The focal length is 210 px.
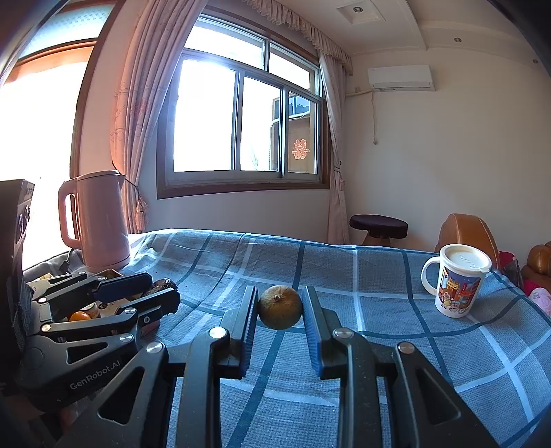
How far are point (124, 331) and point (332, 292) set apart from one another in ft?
1.026

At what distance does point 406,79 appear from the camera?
153.1 cm

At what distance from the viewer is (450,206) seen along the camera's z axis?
65.89 inches

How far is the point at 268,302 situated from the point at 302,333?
16.8 centimetres

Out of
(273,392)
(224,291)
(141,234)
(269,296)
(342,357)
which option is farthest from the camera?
(141,234)

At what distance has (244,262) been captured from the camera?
41.0 centimetres

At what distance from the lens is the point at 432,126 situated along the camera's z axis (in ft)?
5.262

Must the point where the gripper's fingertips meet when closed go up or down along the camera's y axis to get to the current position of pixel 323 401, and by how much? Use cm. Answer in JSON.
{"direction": "down", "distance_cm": 11.4}

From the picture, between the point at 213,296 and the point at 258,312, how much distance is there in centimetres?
23.5

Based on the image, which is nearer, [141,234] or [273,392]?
[273,392]

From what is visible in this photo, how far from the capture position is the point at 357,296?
0.330 m

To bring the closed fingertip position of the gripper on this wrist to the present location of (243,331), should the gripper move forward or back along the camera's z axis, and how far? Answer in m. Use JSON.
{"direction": "back", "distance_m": 0.047}

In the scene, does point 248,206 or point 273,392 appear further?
point 248,206

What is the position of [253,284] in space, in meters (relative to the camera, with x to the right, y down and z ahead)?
(-0.041, 0.082, 0.358)

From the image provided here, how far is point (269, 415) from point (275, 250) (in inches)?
12.22

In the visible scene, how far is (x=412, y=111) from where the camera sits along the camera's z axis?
170.8cm

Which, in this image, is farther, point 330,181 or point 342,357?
point 330,181

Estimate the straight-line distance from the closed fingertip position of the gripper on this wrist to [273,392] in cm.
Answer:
11.5

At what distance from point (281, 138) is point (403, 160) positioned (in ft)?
4.554

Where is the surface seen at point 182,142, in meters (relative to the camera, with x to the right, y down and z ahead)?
(-0.633, -0.626, 1.200)

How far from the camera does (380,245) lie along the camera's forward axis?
1.908 meters

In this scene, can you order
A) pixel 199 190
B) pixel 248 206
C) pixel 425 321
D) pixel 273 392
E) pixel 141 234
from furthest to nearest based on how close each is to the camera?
pixel 248 206 > pixel 199 190 > pixel 141 234 > pixel 425 321 > pixel 273 392

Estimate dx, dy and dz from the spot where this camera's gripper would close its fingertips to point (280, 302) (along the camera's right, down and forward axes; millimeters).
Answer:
(0, -2, -19)

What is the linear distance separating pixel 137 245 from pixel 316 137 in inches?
86.18

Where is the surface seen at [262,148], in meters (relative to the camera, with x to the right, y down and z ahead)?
(-0.133, -0.777, 1.733)

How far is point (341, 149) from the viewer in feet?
7.372

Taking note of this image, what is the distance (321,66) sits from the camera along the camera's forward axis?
5.794ft
